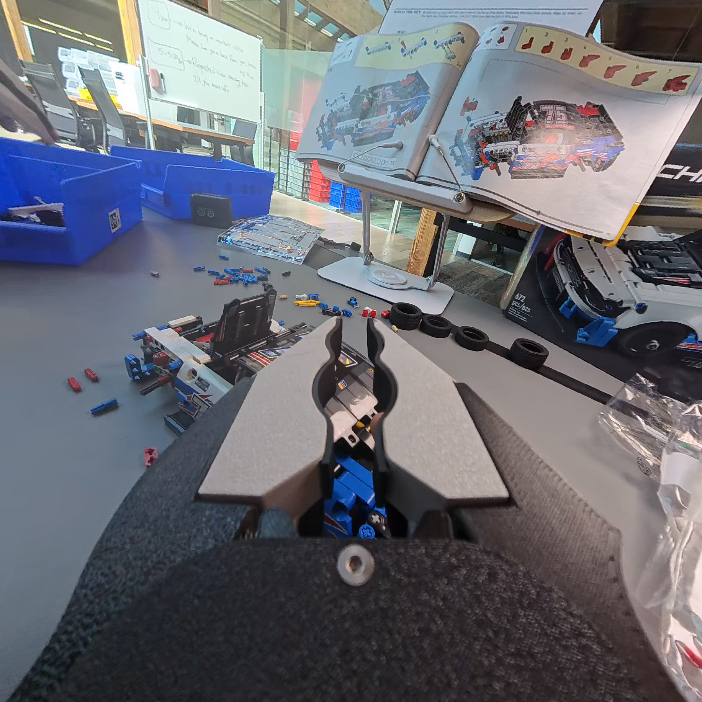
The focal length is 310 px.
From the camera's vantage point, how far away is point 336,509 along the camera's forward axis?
15.5cm

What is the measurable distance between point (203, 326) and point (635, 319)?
49.7cm

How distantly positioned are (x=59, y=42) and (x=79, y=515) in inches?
289.46

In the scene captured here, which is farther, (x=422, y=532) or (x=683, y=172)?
(x=683, y=172)

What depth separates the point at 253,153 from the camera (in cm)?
378.7

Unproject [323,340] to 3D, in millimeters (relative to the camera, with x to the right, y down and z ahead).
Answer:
(-10, -4, 114)

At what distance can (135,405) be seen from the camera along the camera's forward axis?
0.791 feet

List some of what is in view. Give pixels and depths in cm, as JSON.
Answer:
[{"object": "half-built car", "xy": [196, 359], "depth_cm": 22.5}, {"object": "open instruction book", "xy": [507, 112], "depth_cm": 36.4}]

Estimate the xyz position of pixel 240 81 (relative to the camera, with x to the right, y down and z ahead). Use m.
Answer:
(-0.941, -2.305, 2.647)

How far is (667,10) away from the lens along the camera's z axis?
3.812 meters

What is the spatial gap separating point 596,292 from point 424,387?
44.7 centimetres

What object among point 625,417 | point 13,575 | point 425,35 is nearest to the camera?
point 13,575

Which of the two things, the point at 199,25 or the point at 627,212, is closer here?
the point at 627,212

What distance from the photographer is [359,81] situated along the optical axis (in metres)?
0.467

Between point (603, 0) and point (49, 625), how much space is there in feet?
2.284

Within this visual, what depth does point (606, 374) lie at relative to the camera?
41.0 centimetres

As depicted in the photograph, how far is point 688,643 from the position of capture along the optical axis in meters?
0.144

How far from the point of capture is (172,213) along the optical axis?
64.3 centimetres
